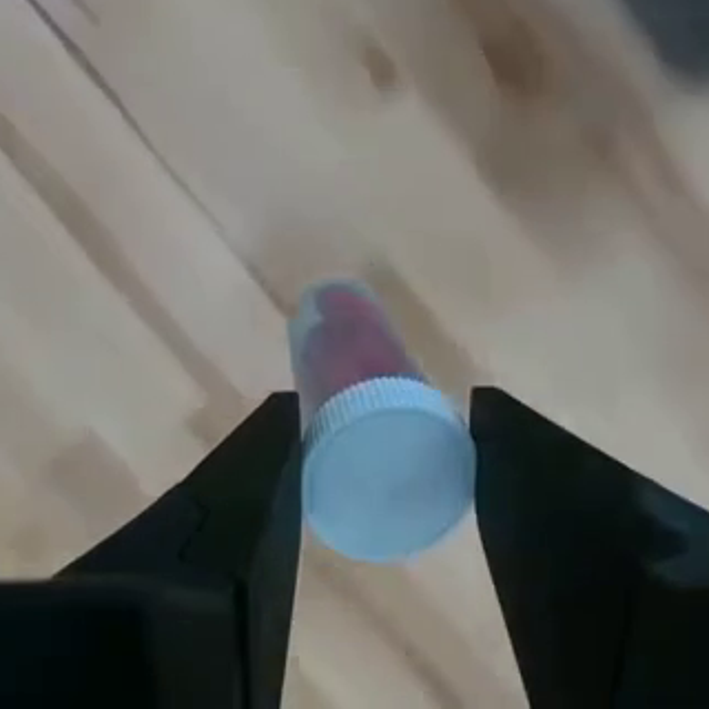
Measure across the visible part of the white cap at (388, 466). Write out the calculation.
Actual size ~ 2.6 cm
Endpoints: (388, 377), (388, 561)
Apparent size = 561 - 377 = 184 px
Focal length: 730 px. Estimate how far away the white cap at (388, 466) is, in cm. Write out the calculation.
Distance from the camera = focal length * actual size / apparent size = 730 * 2.6 / 184 = 10.3 cm
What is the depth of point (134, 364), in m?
0.28
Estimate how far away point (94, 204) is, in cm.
26.9
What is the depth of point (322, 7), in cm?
25.4
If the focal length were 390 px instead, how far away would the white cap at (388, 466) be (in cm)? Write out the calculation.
Distance from the camera = focal length * actual size / apparent size = 390 * 2.6 / 184 = 5.5 cm
